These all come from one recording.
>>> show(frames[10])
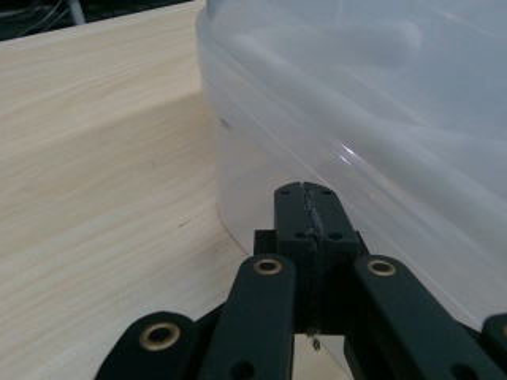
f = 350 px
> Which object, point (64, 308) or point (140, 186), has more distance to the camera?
point (140, 186)
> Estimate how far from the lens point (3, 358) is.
6.1 inches
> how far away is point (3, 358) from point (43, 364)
0.7 inches
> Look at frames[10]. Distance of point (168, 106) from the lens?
10.7 inches
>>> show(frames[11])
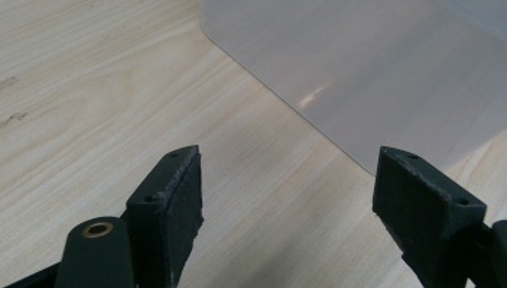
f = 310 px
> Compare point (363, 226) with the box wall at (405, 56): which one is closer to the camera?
point (363, 226)
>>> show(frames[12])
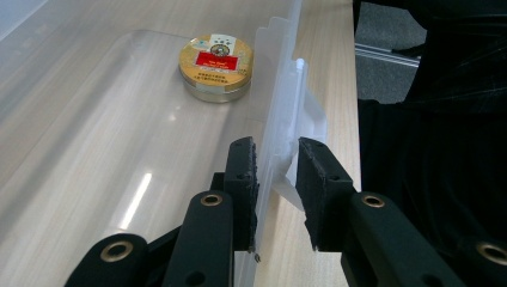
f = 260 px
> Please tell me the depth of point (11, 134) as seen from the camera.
8.3 inches
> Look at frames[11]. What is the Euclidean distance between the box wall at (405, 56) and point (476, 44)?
2.2 inches
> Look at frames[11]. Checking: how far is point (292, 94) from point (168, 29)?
3.6 inches
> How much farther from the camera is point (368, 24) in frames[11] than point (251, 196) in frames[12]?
5.4 inches
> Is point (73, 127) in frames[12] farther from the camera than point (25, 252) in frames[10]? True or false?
true
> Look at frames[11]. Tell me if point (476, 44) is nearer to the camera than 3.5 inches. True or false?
false
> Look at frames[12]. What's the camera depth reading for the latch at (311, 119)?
6.6 inches
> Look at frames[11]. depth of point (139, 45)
7.6 inches
